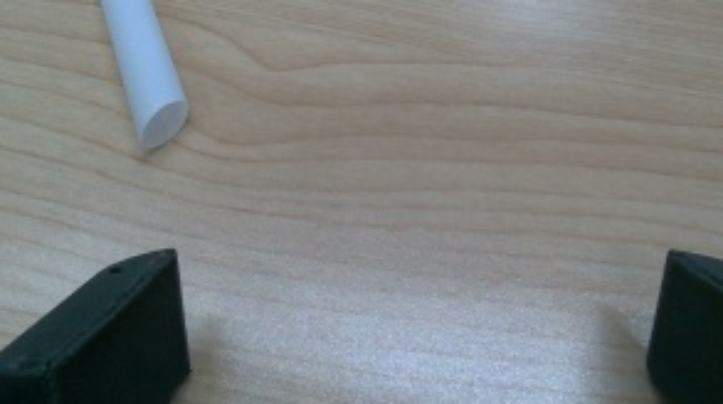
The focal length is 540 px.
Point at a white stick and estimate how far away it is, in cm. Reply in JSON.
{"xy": [156, 99], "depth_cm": 11.8}
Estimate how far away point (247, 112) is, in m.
0.13
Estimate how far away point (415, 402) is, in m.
0.10
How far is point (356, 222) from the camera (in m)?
0.11
